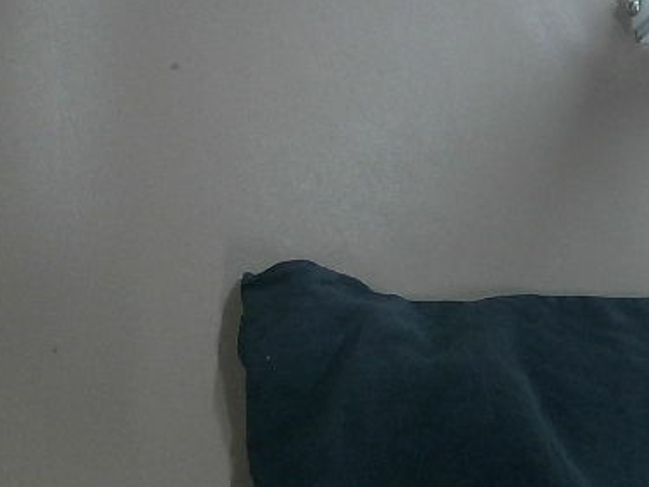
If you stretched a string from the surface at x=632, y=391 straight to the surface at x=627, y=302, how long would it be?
approx. 44 millimeters

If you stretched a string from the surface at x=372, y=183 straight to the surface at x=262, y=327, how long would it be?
approx. 88 millimeters

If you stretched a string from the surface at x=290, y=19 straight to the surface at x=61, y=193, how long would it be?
approx. 133 millimeters

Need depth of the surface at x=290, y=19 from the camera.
approx. 360 millimeters

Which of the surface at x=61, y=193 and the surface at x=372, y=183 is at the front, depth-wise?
the surface at x=61, y=193

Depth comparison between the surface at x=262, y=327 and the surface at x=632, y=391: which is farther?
the surface at x=632, y=391

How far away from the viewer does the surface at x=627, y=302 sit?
approx. 365 millimeters

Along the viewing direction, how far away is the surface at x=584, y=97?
approx. 413 millimeters

